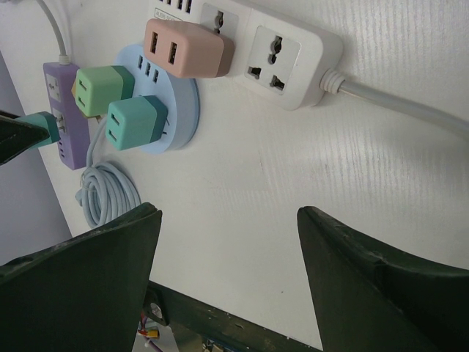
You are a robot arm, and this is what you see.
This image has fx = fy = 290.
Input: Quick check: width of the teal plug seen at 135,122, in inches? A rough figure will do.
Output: roughly 2 in
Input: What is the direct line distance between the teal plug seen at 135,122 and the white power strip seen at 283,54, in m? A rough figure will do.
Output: Roughly 0.13 m.
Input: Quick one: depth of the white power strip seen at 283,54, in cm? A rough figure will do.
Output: Somewhere near 18 cm.
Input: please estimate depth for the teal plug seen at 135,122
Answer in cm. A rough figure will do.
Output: That's 24 cm.
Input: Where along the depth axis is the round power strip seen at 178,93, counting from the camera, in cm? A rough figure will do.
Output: Approximately 25 cm.
